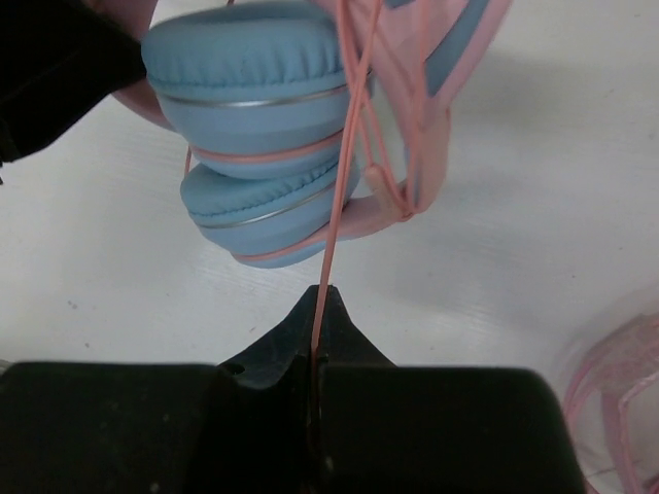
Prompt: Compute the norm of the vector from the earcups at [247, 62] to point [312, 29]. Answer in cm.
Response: 2.3

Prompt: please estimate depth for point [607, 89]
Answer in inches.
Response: 9.7

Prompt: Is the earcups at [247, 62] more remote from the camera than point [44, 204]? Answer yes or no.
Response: no

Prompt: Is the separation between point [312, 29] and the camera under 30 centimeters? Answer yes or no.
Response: yes

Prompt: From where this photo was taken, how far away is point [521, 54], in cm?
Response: 24.6

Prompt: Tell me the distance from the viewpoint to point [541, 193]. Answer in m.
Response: 0.270

